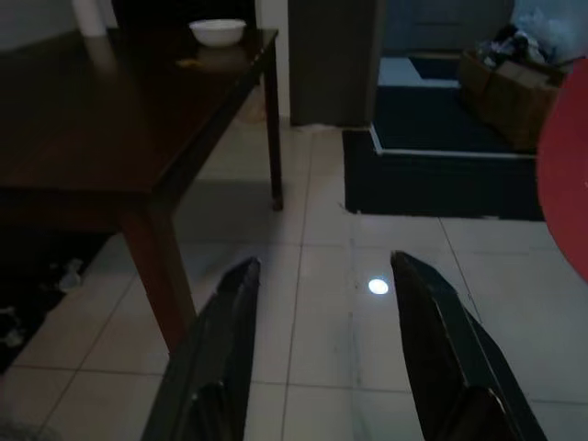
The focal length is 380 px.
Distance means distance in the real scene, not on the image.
Q1. How distant is pixel <252, 272> from pixel <216, 49>? Roughly is fine.
A1. 96 centimeters

Q2. Pixel <515, 385> or pixel <34, 341>: which one is nearer the camera?
A2. pixel <515, 385>

Q3. Where along the depth axis is pixel <216, 49>, counting from the camera? Roughly is fine.
A3. 94 centimeters

